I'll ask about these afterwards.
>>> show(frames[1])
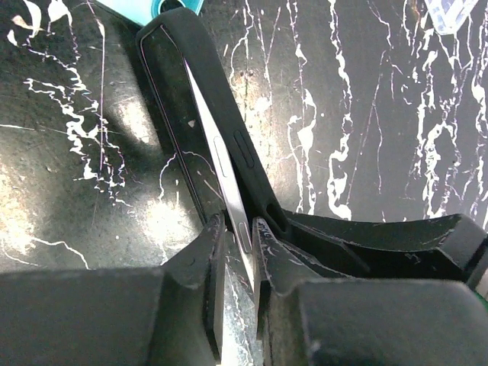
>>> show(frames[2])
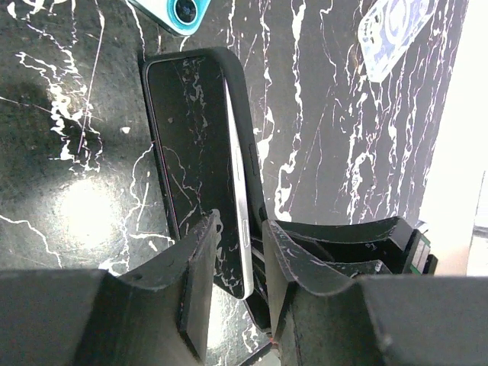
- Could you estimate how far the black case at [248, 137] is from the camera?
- It's about 15.3 cm away.
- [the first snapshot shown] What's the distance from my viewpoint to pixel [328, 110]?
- I'd estimate 23.7 cm.
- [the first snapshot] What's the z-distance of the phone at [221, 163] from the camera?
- About 12.3 cm from the camera.
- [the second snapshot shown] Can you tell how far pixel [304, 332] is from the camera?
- Looks like 6.9 cm.
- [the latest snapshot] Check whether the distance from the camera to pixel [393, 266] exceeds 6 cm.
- yes
